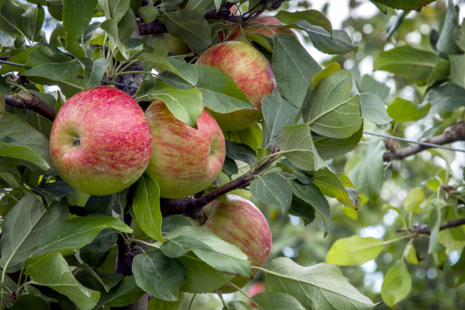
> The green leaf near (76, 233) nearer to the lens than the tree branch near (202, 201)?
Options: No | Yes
Yes
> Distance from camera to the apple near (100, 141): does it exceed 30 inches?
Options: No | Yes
No
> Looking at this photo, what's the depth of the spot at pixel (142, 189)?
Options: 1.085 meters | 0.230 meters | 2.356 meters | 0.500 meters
0.500 meters
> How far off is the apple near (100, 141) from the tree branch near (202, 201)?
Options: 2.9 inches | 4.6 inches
4.6 inches
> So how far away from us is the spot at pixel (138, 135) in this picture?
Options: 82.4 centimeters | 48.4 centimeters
48.4 centimeters
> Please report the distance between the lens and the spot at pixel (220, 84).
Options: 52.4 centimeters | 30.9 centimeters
52.4 centimeters
